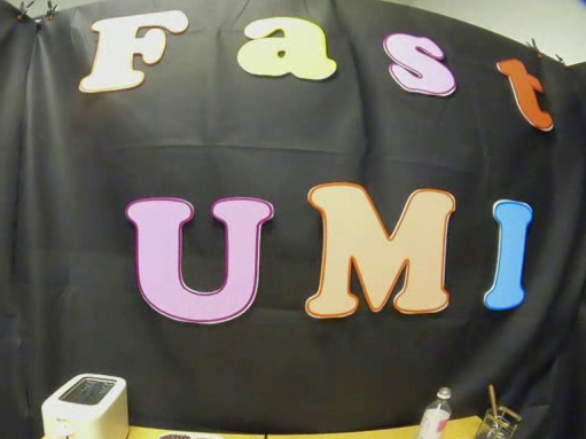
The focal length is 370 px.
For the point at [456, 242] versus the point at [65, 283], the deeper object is the point at [456, 242].
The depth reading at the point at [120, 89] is 775 mm.
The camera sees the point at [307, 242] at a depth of 771 mm.
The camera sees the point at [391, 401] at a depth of 764 mm.
